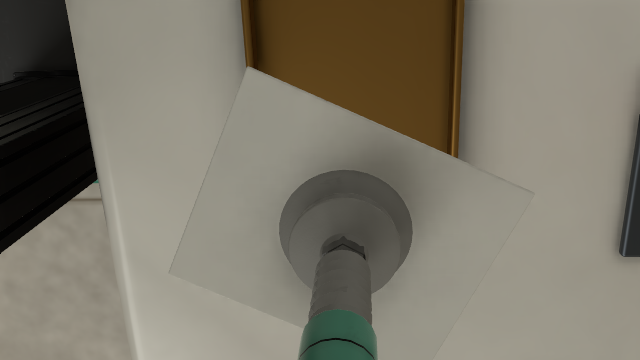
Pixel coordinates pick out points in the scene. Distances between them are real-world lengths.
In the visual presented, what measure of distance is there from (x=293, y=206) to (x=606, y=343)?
0.36 metres

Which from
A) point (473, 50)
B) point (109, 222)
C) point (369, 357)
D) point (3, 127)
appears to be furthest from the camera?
point (3, 127)

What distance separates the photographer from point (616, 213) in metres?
0.40

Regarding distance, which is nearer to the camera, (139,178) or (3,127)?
(139,178)

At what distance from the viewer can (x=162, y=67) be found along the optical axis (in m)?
0.39

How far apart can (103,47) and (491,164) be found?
0.28m

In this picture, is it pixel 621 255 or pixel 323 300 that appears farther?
pixel 621 255

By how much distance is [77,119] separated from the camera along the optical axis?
2.529 feet

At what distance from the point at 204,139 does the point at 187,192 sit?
1.74 inches

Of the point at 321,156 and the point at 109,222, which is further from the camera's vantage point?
the point at 109,222

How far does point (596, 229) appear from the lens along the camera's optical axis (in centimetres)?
40.7

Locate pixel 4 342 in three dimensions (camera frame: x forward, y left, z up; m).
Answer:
(1.622, 0.910, -0.469)

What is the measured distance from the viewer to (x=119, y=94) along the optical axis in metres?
0.40

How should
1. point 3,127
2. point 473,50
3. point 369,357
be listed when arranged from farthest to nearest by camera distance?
point 3,127
point 473,50
point 369,357

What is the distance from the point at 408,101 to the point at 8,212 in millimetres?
475

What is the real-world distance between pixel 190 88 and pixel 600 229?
12.21 inches

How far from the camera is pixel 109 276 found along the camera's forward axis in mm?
1523

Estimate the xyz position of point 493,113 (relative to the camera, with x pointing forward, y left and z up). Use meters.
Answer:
(0.384, -0.118, 0.045)

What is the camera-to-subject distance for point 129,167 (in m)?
0.42

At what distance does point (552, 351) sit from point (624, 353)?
55 millimetres

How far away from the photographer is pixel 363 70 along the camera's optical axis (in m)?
0.38

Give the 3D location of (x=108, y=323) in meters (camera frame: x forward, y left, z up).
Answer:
(1.575, 0.592, -0.402)

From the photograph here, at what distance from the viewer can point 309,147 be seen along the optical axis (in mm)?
180
